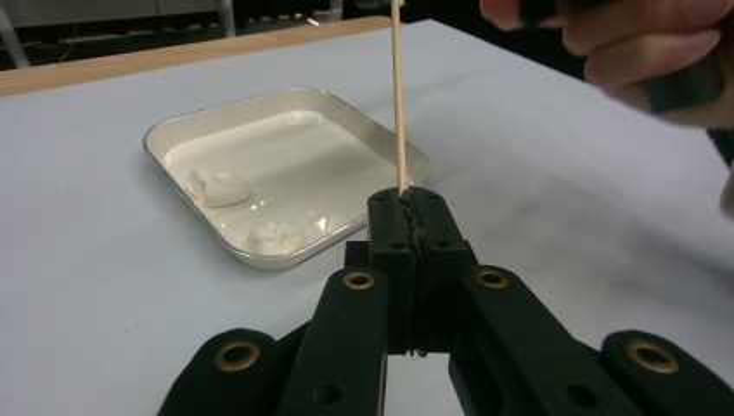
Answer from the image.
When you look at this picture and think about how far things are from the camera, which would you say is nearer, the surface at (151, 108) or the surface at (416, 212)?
The surface at (416, 212).
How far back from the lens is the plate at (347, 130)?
30.3 cm.
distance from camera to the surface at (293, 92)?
31.0 cm.
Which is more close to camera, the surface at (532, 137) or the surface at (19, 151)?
The surface at (19, 151).
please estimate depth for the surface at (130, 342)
15.9 cm.
